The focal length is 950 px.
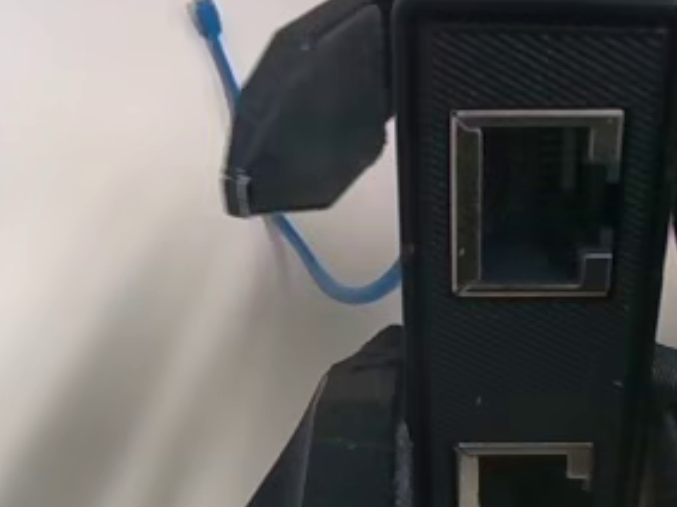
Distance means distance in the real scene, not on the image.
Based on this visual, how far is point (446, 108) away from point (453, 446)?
29 mm

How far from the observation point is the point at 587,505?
0.080m

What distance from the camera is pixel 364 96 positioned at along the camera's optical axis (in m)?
0.142

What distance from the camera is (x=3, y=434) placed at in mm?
257

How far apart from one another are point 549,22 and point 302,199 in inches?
2.26

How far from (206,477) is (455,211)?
208 mm

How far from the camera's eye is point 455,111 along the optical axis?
74 millimetres

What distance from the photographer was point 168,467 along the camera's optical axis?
26.6cm

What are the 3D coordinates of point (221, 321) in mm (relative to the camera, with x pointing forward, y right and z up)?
(325, -39, -23)

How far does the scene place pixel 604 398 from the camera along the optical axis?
78mm

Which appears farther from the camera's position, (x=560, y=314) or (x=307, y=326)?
(x=307, y=326)

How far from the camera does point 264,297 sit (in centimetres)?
34.3

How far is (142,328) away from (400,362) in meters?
0.232

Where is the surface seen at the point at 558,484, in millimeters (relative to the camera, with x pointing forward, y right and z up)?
(81, 19, -20)

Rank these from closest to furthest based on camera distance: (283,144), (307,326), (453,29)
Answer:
(453,29) → (283,144) → (307,326)

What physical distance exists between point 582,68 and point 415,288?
22 millimetres

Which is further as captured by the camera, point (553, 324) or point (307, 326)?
point (307, 326)

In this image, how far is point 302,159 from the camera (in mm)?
122

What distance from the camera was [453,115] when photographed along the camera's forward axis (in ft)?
0.244

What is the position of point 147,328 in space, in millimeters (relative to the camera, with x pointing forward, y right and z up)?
(310, -61, -25)

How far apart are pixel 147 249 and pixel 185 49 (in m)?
0.182

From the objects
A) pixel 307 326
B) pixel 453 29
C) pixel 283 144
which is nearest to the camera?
pixel 453 29
